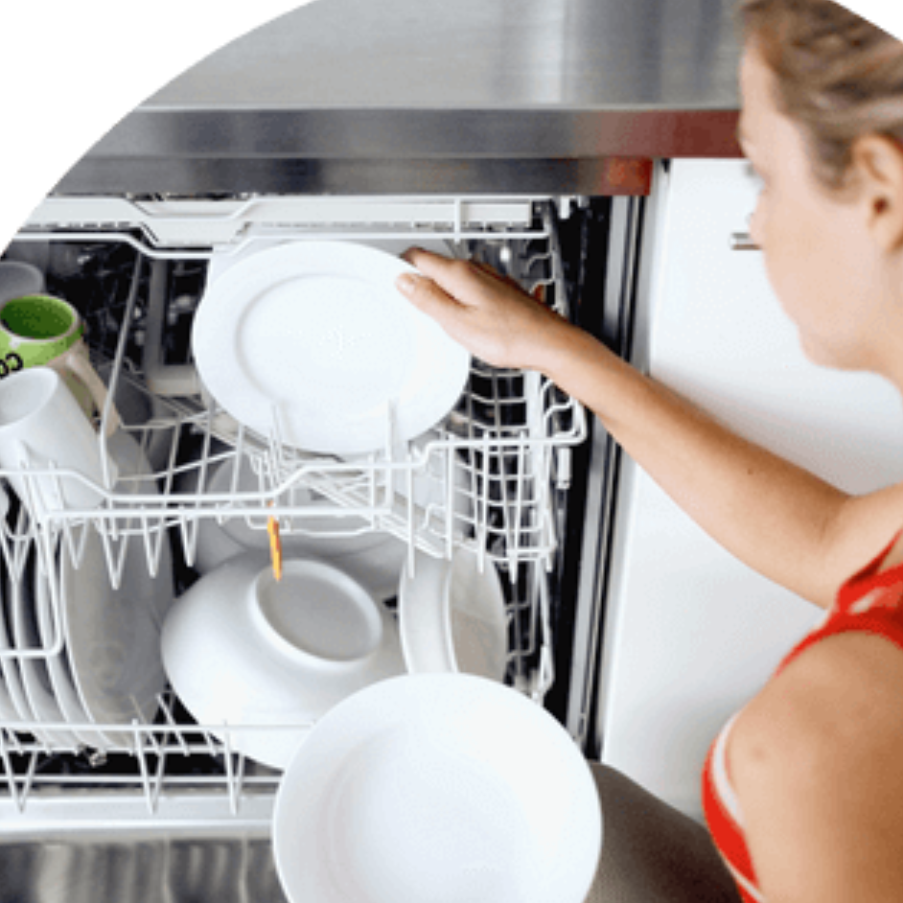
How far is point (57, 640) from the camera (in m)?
1.112
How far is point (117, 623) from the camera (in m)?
1.176
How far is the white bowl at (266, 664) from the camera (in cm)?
112.2
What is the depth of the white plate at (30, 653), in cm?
111.5
